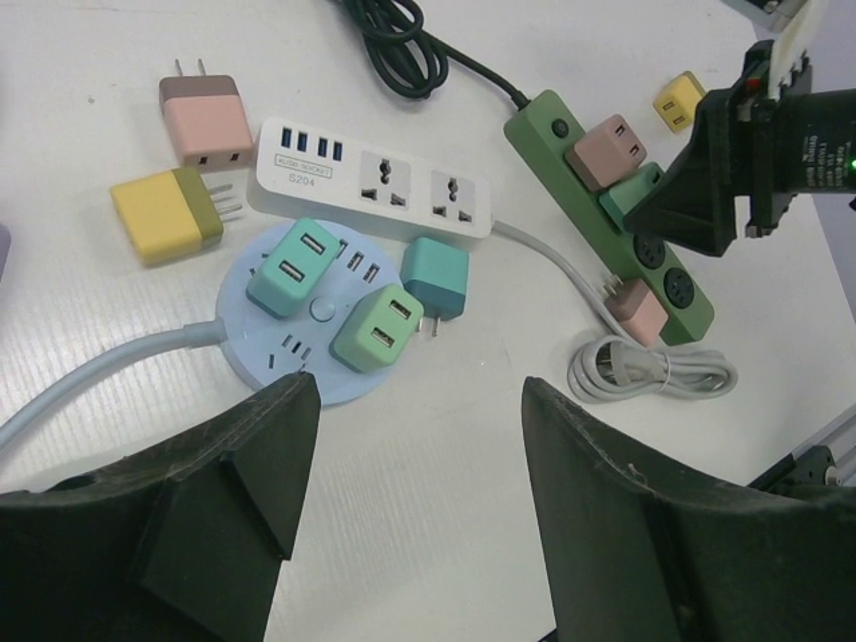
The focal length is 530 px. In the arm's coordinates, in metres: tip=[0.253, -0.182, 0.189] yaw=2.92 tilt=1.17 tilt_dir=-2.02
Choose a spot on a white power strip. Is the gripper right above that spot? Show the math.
White power strip: pixel (316, 173)
Where the gripper would land: (286, 412)
Gap right in the picture ≈ 0.001 m
Gap up in the picture ≈ 0.138 m
Picture right, in the arm's axes = (cos(yaw), sin(yaw)) = (cos(2.92), sin(2.92)) = (-0.976, 0.220)
Picture up, in the arm's axes = (-sin(yaw), cos(yaw)) = (-0.220, -0.976)
Move = gap right × picture right + gap up × picture up = 0.001 × (-0.976, 0.220) + 0.138 × (-0.220, -0.976) = (-0.031, -0.134) m
Goal = tip + move = (0.253, -0.182) + (-0.031, -0.134) = (0.222, -0.316) m
Distance to move = √((-0.031)² + (-0.134)²) = 0.138 m
Lined up (within 0.02 m)? 0.138 ≥ 0.02, so no
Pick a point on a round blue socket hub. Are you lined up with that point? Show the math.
Round blue socket hub: pixel (265, 347)
Where the gripper would land: (286, 412)
Gap right in the picture ≈ -0.020 m
Gap up in the picture ≈ 0.032 m
Picture right, in the arm's axes = (cos(yaw), sin(yaw)) = (cos(2.92), sin(2.92)) = (-0.976, 0.220)
Picture up, in the arm's axes = (-sin(yaw), cos(yaw)) = (-0.220, -0.976)
Move = gap right × picture right + gap up × picture up = -0.020 × (-0.976, 0.220) + 0.032 × (-0.220, -0.976) = (0.012, -0.036) m
Goal = tip + move = (0.253, -0.182) + (0.012, -0.036) = (0.265, -0.218) m
Distance to move = √(0.012² + (-0.036)²) = 0.038 m
Lined up (within 0.02 m)? 0.038 ≥ 0.02, so no
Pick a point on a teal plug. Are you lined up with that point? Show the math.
Teal plug: pixel (298, 261)
Where the gripper would land: (286, 412)
Gap right in the picture ≈ -0.014 m, ignoring height (the point only appears right of the landing spot because of the viewpoint)
Gap up in the picture ≈ 0.067 m
Picture right, in the arm's axes = (cos(yaw), sin(yaw)) = (cos(2.92), sin(2.92)) = (-0.976, 0.220)
Picture up, in the arm's axes = (-sin(yaw), cos(yaw)) = (-0.220, -0.976)
Move = gap right × picture right + gap up × picture up = -0.014 × (-0.976, 0.220) + 0.067 × (-0.220, -0.976) = (-0.001, -0.068) m
Goal = tip + move = (0.253, -0.182) + (-0.001, -0.068) = (0.252, -0.250) m
Distance to move = √((-0.001)² + (-0.068)²) = 0.068 m
Lined up (within 0.02 m)? 0.068 ≥ 0.02, so no
